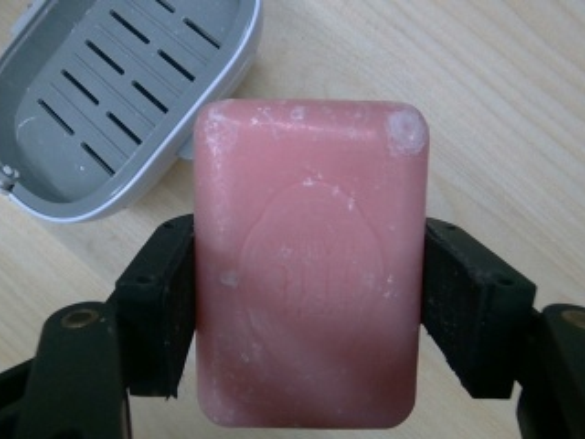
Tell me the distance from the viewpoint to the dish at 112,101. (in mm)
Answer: About 161 mm
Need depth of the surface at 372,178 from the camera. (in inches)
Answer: About 3.2 in
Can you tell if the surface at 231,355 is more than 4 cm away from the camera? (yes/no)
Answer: Yes
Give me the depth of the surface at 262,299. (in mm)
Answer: About 83 mm
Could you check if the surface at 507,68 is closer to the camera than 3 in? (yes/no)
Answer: No
